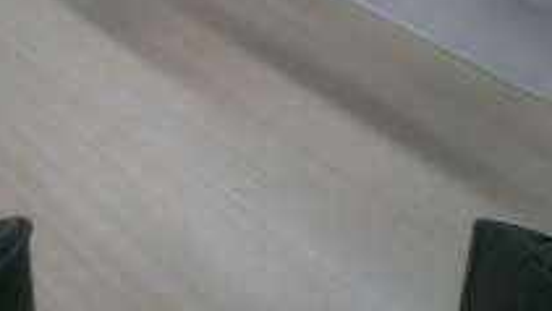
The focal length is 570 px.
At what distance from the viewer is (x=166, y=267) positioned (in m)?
0.141

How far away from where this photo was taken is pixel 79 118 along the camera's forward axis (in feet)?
0.540

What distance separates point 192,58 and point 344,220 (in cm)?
6.9

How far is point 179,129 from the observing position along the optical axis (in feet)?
0.536

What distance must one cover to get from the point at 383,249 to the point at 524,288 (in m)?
0.061

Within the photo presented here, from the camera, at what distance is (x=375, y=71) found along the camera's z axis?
0.176 meters

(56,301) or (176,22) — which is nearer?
(56,301)

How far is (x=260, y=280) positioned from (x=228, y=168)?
0.034m

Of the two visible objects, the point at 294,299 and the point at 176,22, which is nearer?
the point at 294,299

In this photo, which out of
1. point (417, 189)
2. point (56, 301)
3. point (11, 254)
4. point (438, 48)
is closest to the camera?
point (11, 254)

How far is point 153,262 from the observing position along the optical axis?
0.142 m

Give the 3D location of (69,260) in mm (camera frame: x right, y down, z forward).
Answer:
(-54, 27, 141)

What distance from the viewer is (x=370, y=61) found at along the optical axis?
17.8 centimetres

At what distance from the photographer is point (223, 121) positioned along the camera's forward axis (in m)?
0.165

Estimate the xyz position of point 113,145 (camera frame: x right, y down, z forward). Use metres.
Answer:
(-0.047, -0.003, 0.160)

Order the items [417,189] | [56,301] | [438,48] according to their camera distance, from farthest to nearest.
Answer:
1. [438,48]
2. [417,189]
3. [56,301]

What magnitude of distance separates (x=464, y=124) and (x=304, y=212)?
2.05 inches

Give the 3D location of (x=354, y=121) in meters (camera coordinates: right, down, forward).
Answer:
(0.021, -0.009, 0.166)

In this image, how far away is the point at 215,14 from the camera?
0.187 meters

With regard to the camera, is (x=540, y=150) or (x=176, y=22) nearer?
(x=540, y=150)

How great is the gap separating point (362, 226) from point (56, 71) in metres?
0.104

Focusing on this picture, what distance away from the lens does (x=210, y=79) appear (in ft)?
0.567

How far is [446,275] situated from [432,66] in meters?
0.065
